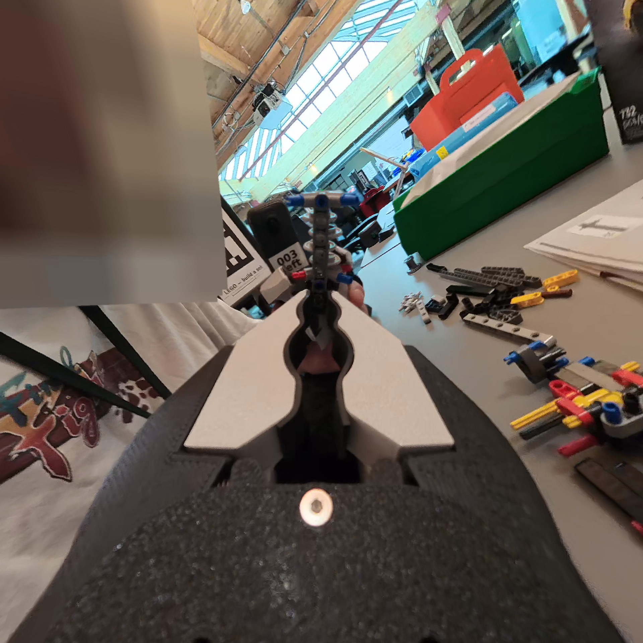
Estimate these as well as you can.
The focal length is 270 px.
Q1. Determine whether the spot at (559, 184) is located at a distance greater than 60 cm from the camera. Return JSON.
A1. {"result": false}

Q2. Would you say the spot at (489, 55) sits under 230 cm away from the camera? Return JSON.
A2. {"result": true}

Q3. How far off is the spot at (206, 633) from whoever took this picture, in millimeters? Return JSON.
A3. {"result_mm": 37}

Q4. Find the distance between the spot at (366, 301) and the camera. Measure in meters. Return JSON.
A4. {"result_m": 0.517}

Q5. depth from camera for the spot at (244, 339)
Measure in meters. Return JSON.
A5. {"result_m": 0.098}

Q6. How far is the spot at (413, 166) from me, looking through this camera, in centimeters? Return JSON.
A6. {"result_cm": 107.1}

